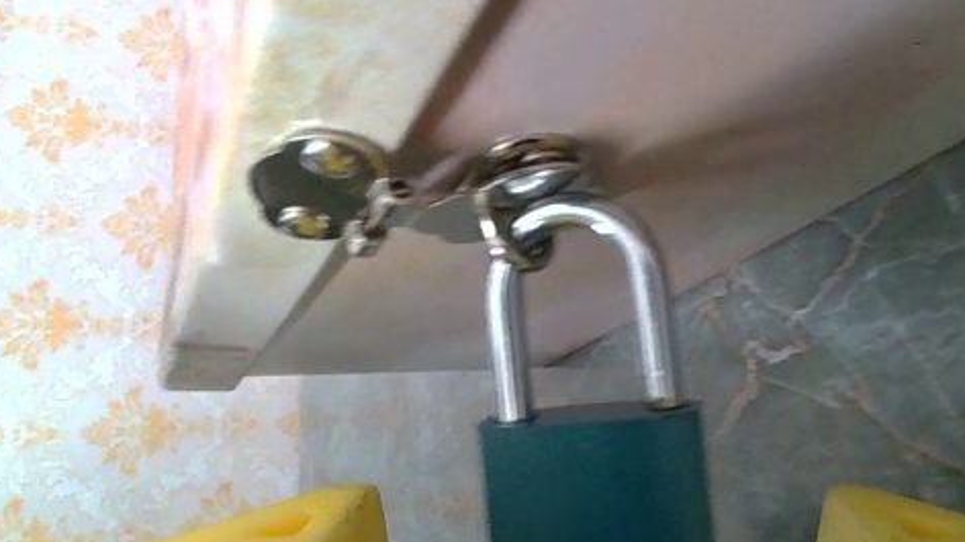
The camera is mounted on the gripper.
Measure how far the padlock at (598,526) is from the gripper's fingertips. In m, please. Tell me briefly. Estimated at 0.012m.
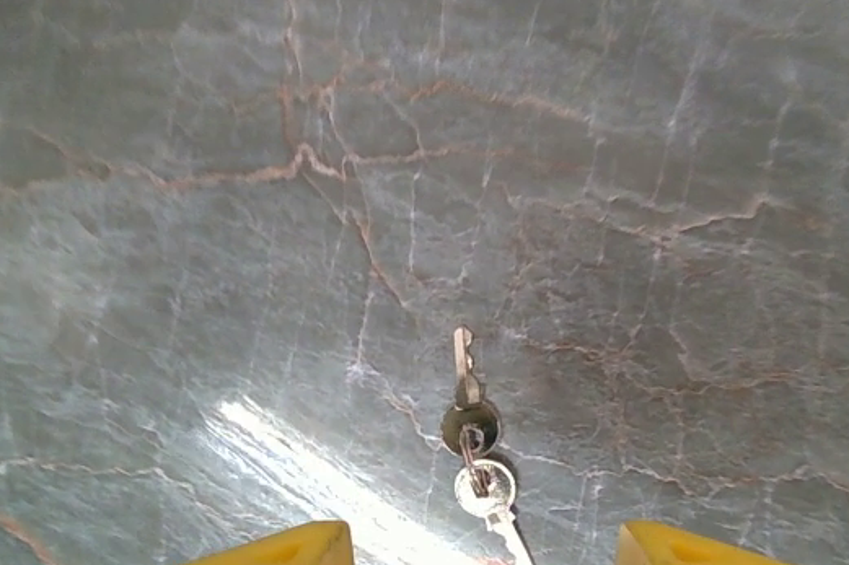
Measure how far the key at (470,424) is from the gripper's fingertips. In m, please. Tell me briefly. Estimated at 0.058m.
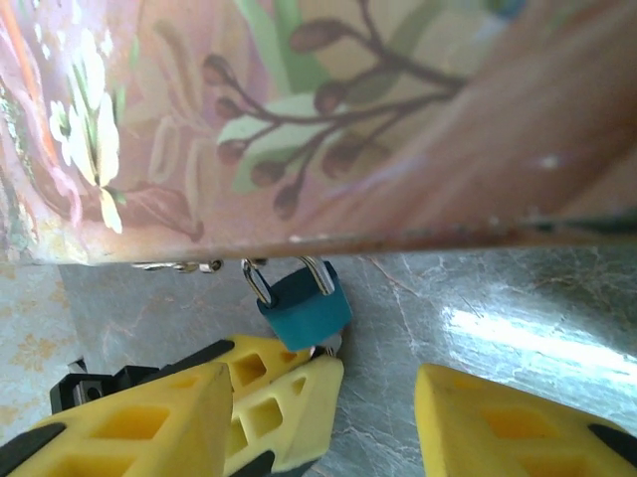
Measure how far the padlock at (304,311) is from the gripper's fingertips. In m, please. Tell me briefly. Estimated at 0.027m.
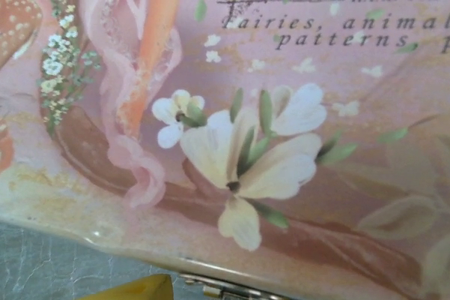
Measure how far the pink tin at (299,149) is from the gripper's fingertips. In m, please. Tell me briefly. Estimated at 0.056m.
